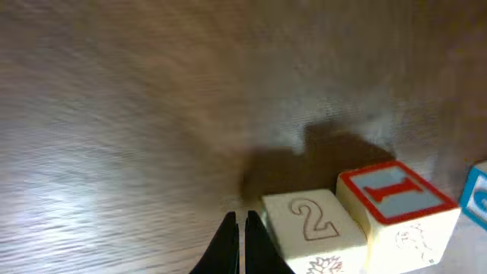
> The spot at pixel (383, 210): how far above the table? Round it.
It's 1 inch up.
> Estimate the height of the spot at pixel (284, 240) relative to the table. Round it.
It's 1 inch up.
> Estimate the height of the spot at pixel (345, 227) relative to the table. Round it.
It's 1 inch up.
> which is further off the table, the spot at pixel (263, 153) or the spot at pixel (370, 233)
The spot at pixel (370, 233) is higher.
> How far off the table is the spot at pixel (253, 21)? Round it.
It's 0 inches up.
